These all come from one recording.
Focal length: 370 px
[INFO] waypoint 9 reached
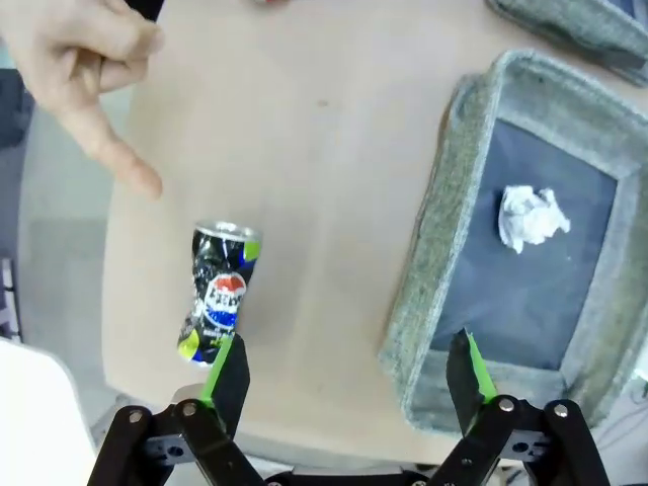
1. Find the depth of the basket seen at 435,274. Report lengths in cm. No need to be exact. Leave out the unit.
23
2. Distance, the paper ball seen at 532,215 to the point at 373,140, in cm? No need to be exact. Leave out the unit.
14
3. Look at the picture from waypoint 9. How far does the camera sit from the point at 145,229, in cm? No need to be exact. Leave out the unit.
30
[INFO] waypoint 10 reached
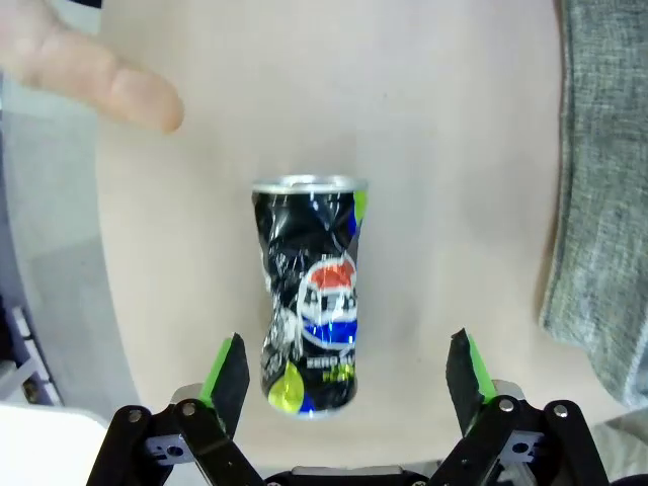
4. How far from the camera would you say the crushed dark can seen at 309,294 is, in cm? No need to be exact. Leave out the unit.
15
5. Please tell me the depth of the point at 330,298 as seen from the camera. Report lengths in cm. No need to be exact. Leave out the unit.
15
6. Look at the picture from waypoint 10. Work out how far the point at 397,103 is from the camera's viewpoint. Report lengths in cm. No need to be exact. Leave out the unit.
17
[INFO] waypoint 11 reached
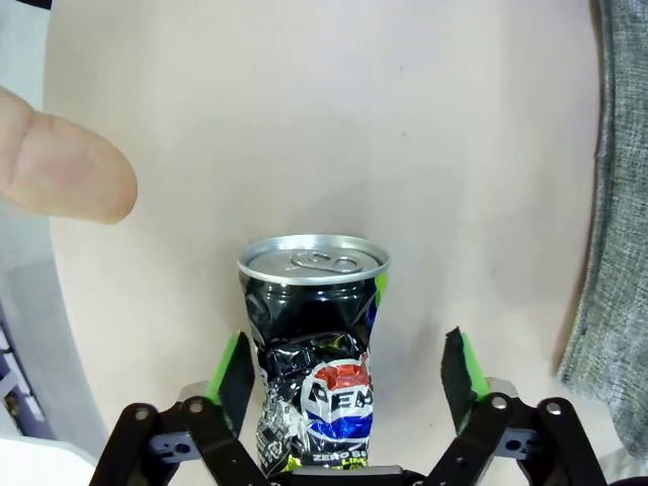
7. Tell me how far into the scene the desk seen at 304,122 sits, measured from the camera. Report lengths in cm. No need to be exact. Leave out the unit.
13
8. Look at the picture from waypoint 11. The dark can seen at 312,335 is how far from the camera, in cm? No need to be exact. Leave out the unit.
11
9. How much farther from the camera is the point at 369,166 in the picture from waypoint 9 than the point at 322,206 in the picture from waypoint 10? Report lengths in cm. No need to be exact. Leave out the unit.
15
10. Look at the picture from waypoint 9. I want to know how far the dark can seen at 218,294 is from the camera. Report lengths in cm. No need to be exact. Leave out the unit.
26
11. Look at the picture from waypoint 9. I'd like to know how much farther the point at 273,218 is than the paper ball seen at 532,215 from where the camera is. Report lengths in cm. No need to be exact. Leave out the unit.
5
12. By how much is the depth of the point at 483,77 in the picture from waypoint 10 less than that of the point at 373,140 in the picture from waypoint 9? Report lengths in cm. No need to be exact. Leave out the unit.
12
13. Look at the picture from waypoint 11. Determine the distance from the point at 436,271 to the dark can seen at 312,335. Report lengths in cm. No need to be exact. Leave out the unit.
7
